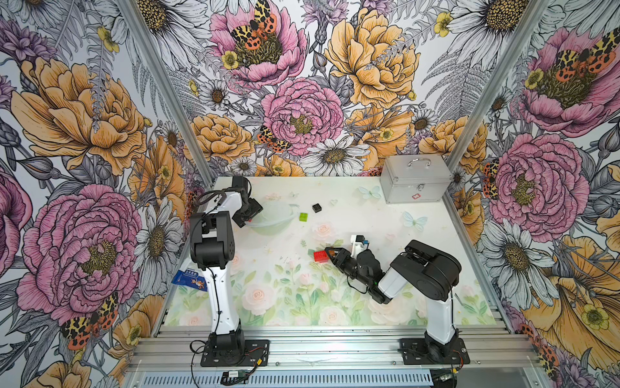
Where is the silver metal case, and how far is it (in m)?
(415, 178), 1.053 m
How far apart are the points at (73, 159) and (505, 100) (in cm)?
129.7
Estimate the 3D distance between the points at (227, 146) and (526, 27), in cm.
115.7
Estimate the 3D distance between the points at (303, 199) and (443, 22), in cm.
81.8
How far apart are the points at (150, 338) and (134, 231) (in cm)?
37.8
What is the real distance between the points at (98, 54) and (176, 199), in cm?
51.5
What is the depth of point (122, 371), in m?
0.72
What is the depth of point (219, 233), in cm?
60.2
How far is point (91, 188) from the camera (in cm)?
61.5
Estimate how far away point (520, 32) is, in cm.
77.0
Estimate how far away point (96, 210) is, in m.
0.63
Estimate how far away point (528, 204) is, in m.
0.78
